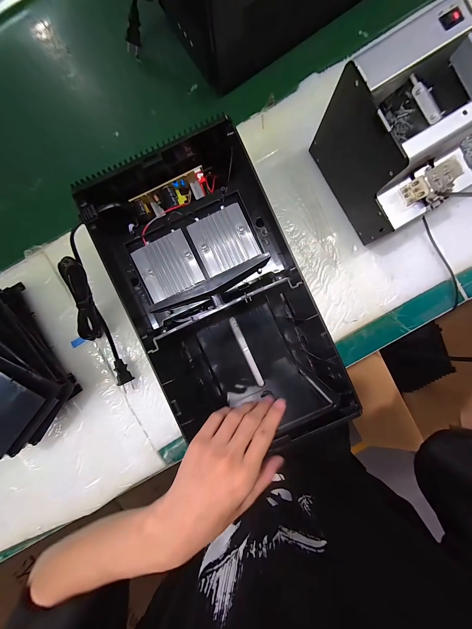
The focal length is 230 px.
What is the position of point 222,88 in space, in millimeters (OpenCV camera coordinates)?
(-23, -386, 388)

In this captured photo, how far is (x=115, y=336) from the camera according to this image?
14.69 inches

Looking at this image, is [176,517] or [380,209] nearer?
[176,517]

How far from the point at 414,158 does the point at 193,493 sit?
0.398 meters

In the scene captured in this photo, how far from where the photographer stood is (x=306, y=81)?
0.370m

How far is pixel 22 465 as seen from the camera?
0.397 m

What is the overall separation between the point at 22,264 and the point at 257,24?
504 millimetres

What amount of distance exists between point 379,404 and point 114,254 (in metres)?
0.773

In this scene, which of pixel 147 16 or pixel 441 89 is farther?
pixel 147 16

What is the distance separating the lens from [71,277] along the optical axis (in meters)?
0.281

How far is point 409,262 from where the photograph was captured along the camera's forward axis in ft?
1.211

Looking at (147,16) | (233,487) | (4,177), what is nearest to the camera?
(233,487)

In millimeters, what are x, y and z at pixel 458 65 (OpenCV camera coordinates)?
(246, -274, 250)

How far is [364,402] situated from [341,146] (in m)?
0.664

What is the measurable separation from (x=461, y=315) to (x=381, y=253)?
832 mm

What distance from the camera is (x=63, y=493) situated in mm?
398

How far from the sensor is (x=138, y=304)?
11.16 inches

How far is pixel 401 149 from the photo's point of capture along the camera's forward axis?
235 millimetres

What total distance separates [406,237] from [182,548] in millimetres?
494

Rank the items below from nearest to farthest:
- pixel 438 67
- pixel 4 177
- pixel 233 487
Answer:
pixel 233 487, pixel 438 67, pixel 4 177

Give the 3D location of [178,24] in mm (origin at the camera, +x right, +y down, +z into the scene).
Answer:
(-91, -461, 361)

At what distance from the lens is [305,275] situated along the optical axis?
376 millimetres
